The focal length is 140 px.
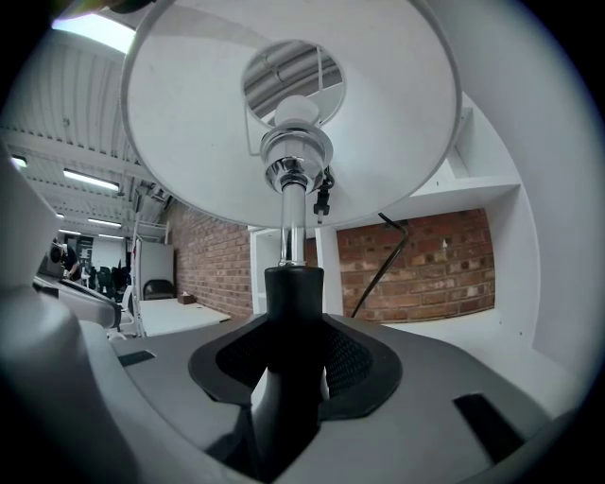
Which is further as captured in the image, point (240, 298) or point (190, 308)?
point (190, 308)

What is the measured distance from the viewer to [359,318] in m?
0.607

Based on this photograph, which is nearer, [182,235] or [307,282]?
[307,282]

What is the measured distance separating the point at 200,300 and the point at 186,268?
550 mm

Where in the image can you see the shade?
[188, 124]

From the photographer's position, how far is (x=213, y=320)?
34.41 inches

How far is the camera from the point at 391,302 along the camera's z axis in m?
0.554

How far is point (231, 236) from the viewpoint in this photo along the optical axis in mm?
1127

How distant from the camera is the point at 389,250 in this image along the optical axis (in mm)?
586

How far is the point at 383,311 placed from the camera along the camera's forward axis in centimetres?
56.5

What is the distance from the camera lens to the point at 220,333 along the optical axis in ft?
0.221

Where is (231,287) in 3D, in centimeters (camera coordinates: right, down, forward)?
(-57.3, 37.6, 106.6)

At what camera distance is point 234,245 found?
1.089 metres

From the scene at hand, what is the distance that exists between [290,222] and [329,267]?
407mm

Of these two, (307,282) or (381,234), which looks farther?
(381,234)

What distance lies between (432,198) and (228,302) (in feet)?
4.555

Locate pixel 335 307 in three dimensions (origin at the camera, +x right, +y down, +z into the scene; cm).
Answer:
(12.2, 24.3, 49.1)

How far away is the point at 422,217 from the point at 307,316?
0.718 metres
